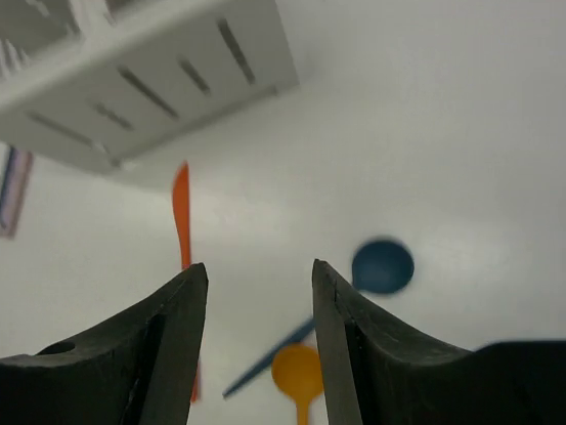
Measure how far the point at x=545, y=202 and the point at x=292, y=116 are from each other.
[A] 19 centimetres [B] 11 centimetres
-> [A] 19 centimetres
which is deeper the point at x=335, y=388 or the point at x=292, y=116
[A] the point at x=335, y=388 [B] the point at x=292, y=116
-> [B] the point at x=292, y=116
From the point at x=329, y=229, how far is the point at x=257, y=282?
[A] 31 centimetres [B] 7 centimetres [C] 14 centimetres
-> [B] 7 centimetres
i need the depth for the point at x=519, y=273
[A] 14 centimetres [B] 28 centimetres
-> [B] 28 centimetres
